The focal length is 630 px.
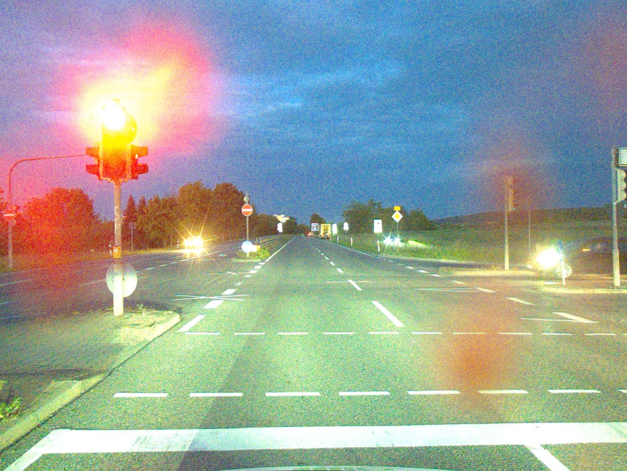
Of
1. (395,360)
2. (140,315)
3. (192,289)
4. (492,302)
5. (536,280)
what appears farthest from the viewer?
(536,280)

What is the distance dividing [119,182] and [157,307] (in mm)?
3471

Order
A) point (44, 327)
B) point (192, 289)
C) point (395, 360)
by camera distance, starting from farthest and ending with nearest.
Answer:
point (192, 289) → point (44, 327) → point (395, 360)

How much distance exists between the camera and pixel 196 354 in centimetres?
814

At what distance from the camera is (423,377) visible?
6.95 m

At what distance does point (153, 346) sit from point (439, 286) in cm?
1219

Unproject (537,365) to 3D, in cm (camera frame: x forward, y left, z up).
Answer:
(751, -265, -146)

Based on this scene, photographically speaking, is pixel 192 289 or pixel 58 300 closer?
pixel 58 300

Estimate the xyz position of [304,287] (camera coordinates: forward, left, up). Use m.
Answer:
(18.52, 0.26, -1.43)

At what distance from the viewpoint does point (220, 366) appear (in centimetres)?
736

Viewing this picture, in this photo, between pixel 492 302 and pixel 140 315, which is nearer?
pixel 140 315

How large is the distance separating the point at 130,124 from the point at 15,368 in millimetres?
4954

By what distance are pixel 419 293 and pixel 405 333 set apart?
6.77 meters

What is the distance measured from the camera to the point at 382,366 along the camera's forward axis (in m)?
7.41

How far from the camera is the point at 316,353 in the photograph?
8.13m

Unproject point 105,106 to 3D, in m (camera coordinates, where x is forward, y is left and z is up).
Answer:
(10.31, 3.40, 2.01)

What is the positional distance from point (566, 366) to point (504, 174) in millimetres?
19377

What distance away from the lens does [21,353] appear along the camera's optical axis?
317 inches

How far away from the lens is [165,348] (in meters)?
8.48

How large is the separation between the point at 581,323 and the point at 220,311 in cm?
673

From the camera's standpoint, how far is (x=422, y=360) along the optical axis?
7712 millimetres

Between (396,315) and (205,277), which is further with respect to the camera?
(205,277)

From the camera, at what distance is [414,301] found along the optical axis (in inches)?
577
